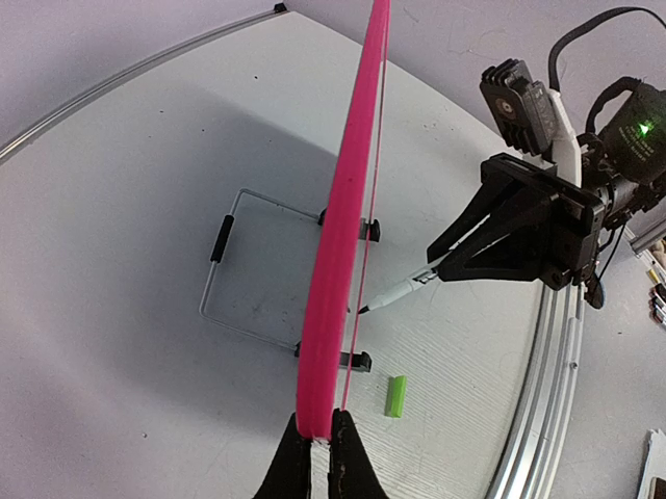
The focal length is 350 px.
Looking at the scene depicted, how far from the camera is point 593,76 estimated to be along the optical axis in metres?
0.489

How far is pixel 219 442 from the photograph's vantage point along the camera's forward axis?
0.870 feet

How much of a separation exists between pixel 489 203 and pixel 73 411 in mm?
373

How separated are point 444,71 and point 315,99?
332 millimetres

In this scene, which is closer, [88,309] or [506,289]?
[88,309]

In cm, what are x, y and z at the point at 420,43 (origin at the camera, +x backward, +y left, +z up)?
(-65.3, -20.6, 42.6)

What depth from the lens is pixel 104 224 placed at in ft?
1.088

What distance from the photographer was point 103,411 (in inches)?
9.64

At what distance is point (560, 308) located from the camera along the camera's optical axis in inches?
17.78

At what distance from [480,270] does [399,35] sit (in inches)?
25.78

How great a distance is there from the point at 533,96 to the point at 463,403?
12.63 inches

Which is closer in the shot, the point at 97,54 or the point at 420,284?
the point at 420,284

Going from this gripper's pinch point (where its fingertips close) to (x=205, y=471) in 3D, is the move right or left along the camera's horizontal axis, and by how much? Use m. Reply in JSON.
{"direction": "left", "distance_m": 0.102}

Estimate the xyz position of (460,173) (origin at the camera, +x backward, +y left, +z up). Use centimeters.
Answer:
(-54.5, -22.3, 11.5)

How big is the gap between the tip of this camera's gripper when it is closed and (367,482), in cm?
3.5

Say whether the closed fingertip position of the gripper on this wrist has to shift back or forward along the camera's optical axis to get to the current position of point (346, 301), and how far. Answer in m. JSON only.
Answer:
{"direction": "back", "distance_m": 0.040}

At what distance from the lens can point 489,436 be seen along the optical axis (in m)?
0.331

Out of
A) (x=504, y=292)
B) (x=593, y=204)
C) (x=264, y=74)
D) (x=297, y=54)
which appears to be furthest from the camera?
(x=297, y=54)

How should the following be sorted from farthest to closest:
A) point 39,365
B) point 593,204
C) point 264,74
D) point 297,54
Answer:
point 297,54
point 264,74
point 39,365
point 593,204

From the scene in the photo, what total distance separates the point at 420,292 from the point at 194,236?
26.4cm

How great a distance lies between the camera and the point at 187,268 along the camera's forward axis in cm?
33.8

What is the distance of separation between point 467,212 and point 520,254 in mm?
50

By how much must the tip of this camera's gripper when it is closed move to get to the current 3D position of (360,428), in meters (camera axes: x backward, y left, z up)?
(-0.211, -0.034, -0.125)

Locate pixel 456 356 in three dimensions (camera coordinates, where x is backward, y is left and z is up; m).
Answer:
(-0.374, -0.151, -0.129)

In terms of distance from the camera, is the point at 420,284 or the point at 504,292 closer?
the point at 420,284

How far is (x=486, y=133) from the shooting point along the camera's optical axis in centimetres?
64.9

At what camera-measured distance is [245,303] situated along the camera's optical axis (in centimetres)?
33.9
